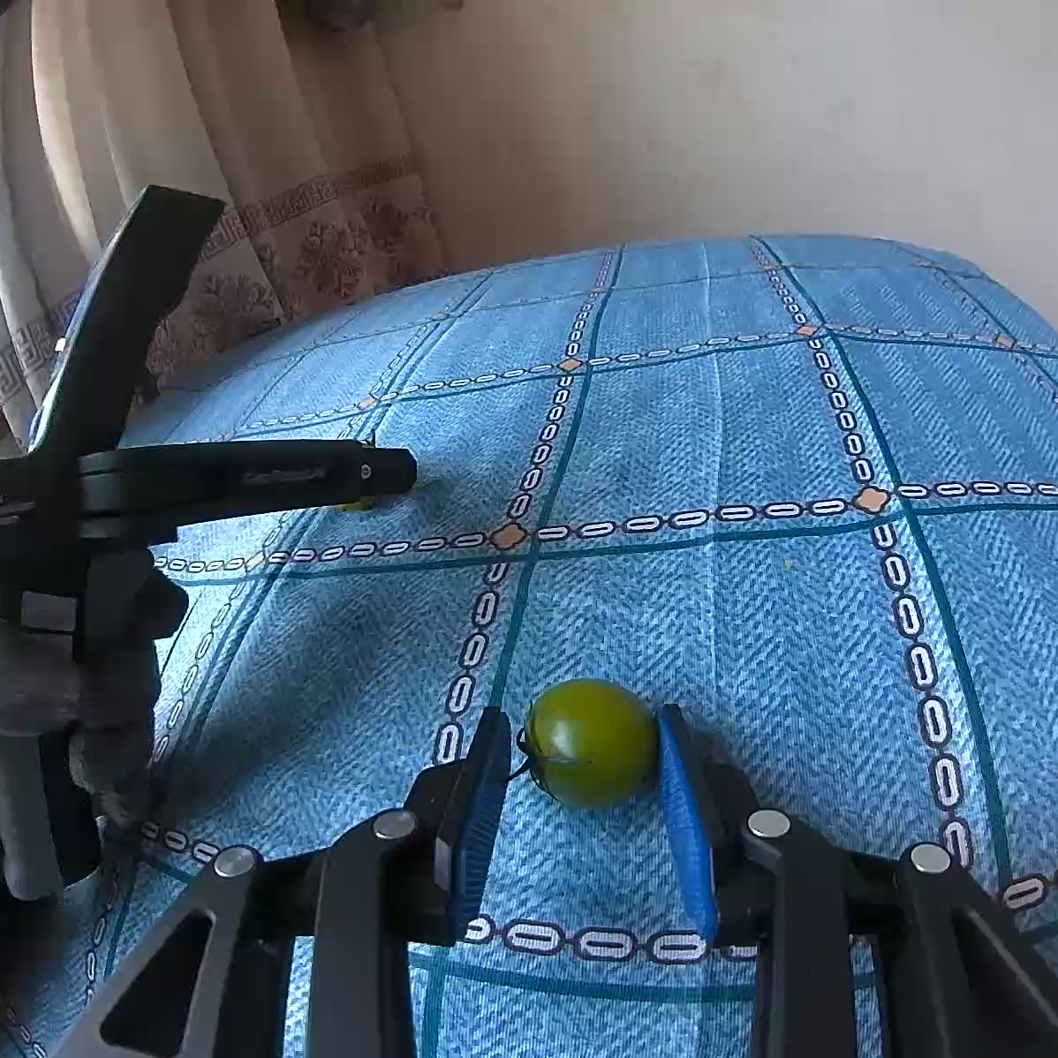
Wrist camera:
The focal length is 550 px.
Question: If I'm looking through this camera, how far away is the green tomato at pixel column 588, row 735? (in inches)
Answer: 4.2 inches.

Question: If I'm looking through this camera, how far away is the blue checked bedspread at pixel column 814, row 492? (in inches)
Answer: 6.8 inches.

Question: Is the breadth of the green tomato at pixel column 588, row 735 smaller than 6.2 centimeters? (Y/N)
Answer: Y.

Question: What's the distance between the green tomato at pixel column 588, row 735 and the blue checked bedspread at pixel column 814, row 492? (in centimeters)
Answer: 12.0 centimeters.

